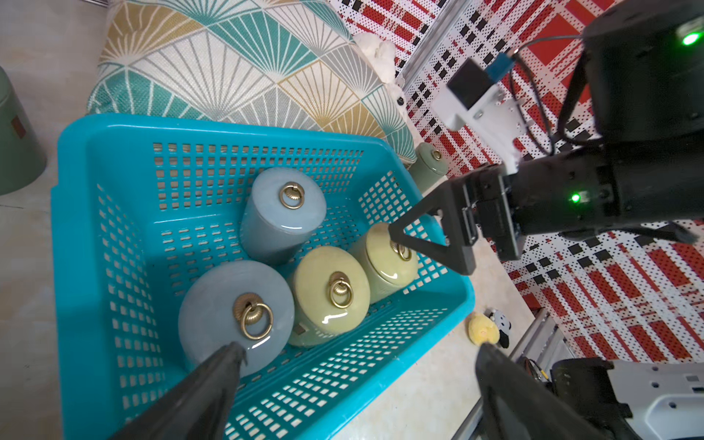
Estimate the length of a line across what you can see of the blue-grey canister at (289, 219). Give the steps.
Physical size ≈ 7.3 cm
Edge pixels: (246, 205), (316, 228)
Size in pixels = √((316 − 246)² + (228 − 205)²) = 74 px
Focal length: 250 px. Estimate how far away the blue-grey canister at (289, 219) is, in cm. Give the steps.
Depth = focal length × physical size / size in pixels = 250 × 7.3 / 74 = 24.7 cm
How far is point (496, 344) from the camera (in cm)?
44.8
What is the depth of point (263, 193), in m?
0.24
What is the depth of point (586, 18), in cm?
51.0
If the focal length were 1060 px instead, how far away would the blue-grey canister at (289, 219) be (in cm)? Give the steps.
Depth = focal length × physical size / size in pixels = 1060 × 7.3 / 74 = 104.6 cm
